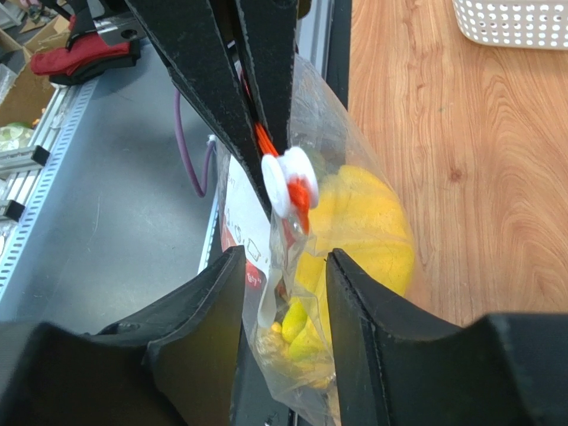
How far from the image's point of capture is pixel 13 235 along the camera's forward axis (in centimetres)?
61.4

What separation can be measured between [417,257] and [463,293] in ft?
0.170

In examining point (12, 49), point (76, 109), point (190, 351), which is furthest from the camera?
point (12, 49)

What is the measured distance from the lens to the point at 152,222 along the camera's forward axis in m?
0.513

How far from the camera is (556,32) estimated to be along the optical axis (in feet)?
1.230

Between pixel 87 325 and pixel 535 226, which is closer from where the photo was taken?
pixel 535 226

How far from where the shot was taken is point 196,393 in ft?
0.238

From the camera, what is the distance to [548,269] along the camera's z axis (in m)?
0.316

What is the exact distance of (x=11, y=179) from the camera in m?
0.689

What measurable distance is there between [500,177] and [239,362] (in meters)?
0.312

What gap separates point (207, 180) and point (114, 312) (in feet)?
0.659

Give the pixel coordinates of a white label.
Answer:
(242,232)

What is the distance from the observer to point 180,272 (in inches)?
17.93

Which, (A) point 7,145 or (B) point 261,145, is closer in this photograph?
(B) point 261,145

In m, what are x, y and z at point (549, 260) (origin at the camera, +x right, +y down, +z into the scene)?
(0.224, 0.040, 0.318)

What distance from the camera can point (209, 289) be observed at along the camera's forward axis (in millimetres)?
99

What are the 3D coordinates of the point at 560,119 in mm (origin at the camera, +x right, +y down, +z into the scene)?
(271, -92, 370)

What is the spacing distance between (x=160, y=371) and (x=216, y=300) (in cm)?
3.9
